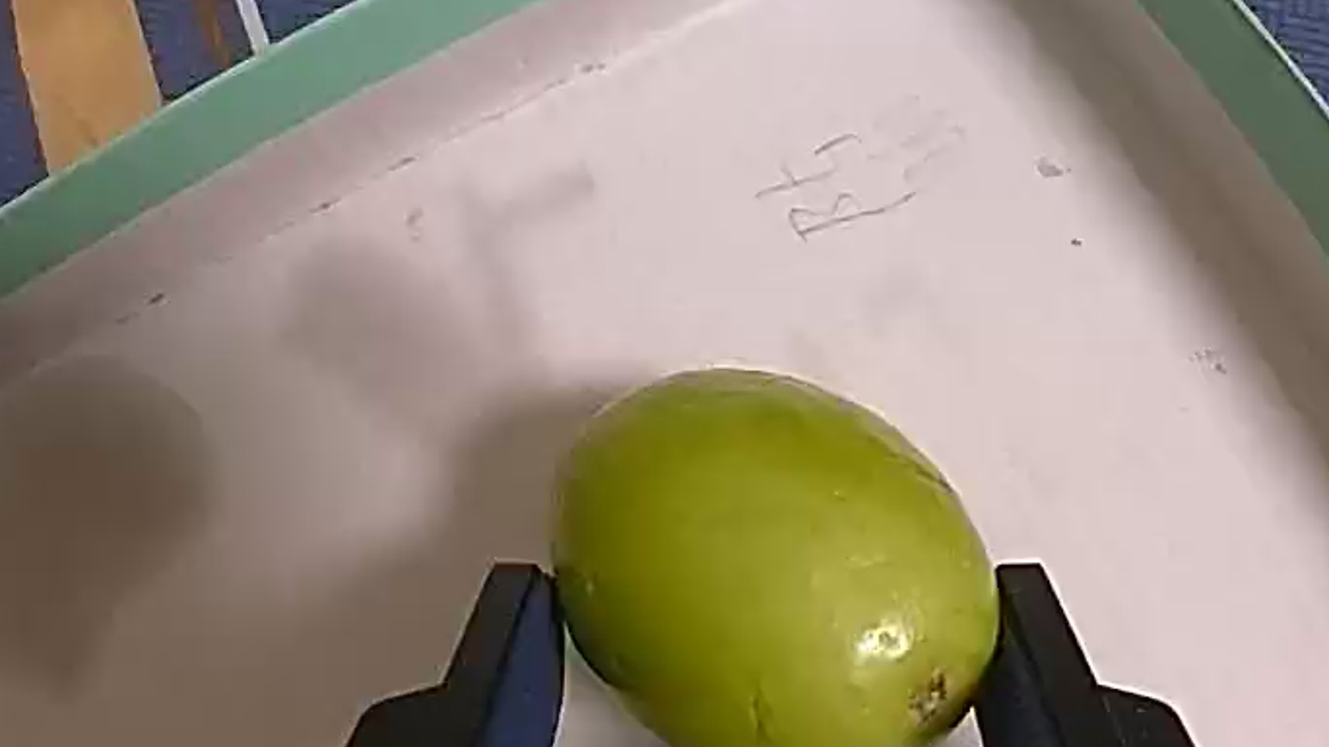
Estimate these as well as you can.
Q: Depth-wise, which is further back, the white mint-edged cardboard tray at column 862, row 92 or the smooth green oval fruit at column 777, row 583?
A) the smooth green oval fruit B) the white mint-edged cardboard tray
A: B
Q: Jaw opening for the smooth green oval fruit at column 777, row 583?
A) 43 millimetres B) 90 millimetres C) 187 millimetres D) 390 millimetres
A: A
